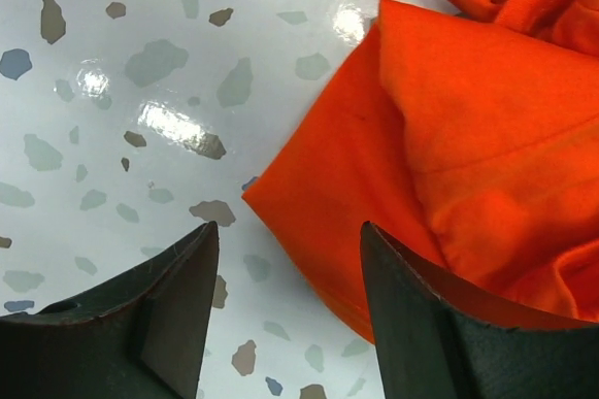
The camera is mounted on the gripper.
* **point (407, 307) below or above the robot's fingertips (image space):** below
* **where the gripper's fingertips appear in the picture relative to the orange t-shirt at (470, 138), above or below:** below
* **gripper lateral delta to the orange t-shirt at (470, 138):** 5.9 cm to the right
